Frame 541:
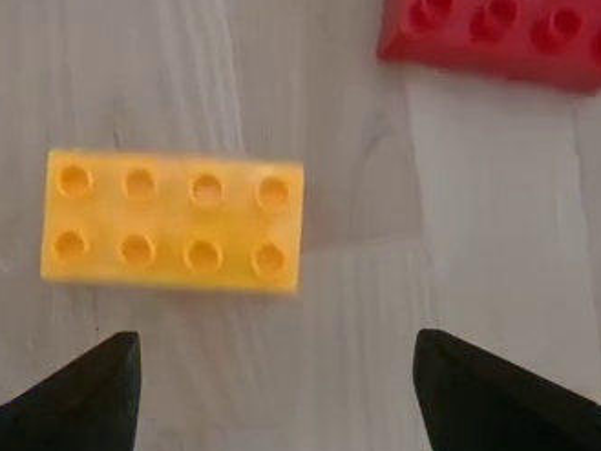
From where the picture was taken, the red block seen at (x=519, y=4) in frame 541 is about 15.5 cm away.
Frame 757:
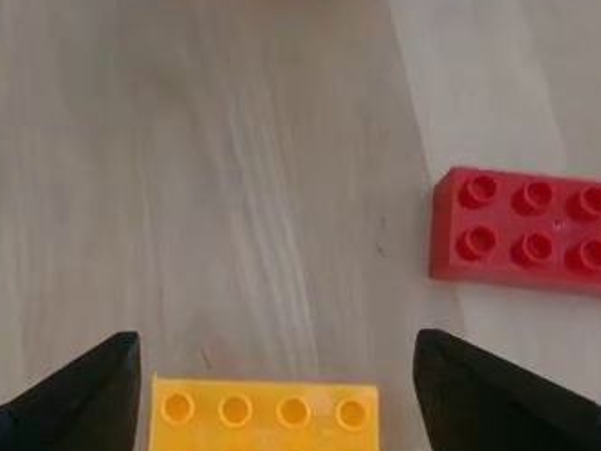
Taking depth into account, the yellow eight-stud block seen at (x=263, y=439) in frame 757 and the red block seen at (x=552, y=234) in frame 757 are 10.3 cm apart.
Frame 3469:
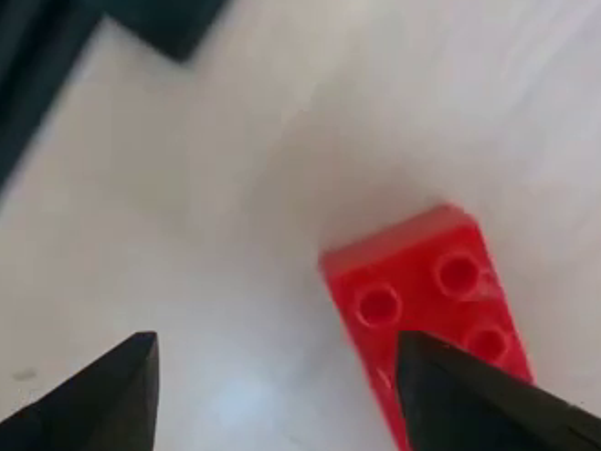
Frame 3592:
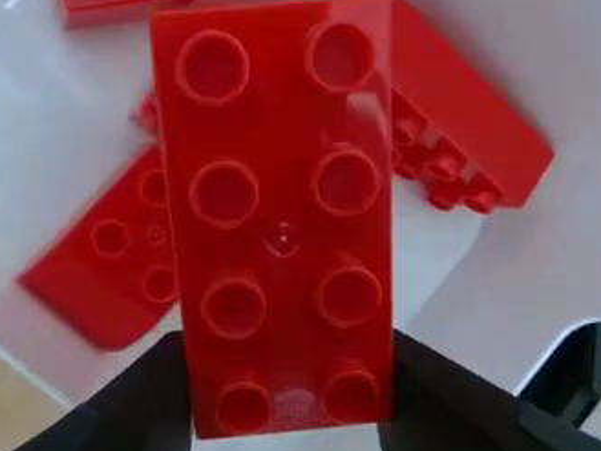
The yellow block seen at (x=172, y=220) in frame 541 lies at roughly 13.9 cm from the camera.
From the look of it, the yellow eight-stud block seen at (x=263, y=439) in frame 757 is 15.7 cm from the camera.
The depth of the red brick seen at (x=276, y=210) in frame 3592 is 8.3 cm.
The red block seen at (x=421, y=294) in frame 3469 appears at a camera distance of 12.1 cm.
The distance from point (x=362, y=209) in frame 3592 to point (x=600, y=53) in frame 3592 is 7.9 cm.
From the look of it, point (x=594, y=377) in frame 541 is 17.8 cm from the camera.
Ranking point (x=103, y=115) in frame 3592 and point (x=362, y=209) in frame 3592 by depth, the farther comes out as point (x=103, y=115) in frame 3592.
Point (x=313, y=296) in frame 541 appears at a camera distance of 16.5 cm.
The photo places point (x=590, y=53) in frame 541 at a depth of 16.2 cm.
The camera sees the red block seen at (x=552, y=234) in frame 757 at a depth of 18.5 cm.
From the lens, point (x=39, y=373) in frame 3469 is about 13.8 cm away.
